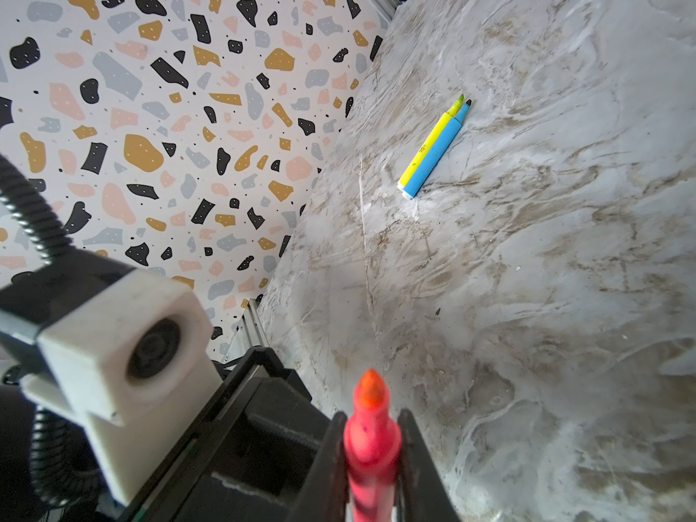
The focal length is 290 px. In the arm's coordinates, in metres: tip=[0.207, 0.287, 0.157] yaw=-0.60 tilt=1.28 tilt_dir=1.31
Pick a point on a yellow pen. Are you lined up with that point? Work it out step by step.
Yellow pen: pixel (431, 141)
Spot straight below the gripper: (551, 457)
Error right in the image ≈ -0.017 m
Error up in the image ≈ 0.294 m
Image right, in the arm's axes = (cos(yaw), sin(yaw)) = (cos(-0.60), sin(-0.60)) = (0.825, -0.565)
Image up, in the arm's axes = (-sin(yaw), cos(yaw)) = (0.565, 0.825)
Move = error right × image right + error up × image up = -0.017 × (0.825, -0.565) + 0.294 × (0.565, 0.825) = (0.152, 0.252) m
Goal = tip + move = (0.207, 0.287) + (0.152, 0.252) = (0.359, 0.539) m
Distance to move = √(0.152² + 0.252²) = 0.294 m
Lined up (within 0.02 m)? 0.294 ≥ 0.02, so no
